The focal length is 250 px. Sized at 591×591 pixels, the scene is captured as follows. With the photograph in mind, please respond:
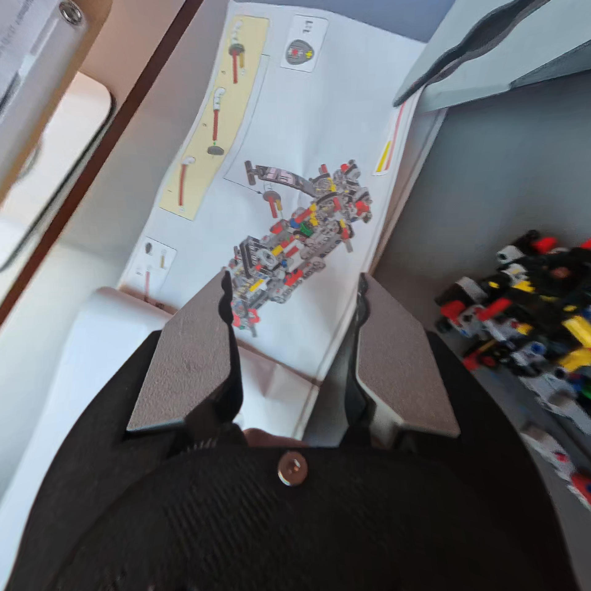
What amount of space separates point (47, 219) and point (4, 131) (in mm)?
103

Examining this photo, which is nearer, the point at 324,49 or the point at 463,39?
the point at 463,39

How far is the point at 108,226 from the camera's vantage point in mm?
230

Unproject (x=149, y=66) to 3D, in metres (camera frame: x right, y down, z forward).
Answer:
(-0.147, -0.230, 0.249)

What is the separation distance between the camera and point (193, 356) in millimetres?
79

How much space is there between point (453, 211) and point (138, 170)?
0.899 feet

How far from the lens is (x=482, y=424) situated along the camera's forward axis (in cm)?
6.1

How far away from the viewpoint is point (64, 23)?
166 mm

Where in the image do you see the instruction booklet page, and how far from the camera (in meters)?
(307, 121), 0.207 meters

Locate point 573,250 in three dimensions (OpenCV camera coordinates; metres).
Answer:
(0.140, -0.023, 0.125)

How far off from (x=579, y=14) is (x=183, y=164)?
25.4 centimetres

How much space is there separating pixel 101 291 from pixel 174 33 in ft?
0.88

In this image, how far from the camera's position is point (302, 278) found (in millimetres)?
189

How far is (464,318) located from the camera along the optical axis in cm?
15.3

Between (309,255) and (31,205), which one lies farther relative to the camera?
(31,205)

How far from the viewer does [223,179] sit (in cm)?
21.2

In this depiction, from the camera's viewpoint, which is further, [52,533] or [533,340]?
[533,340]

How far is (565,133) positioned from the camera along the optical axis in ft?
0.57
